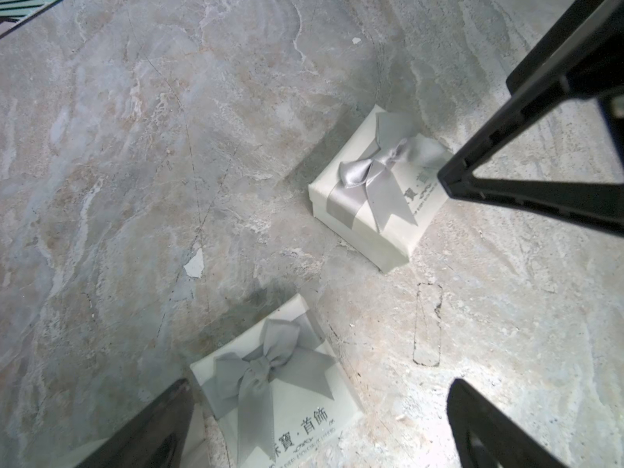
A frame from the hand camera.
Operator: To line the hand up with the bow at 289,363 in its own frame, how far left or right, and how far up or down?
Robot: 1.7 cm to the left; 3.8 cm down
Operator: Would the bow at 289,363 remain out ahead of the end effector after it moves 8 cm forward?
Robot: no
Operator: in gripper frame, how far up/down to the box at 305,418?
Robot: 5.8 cm down
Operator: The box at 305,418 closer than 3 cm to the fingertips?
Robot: no
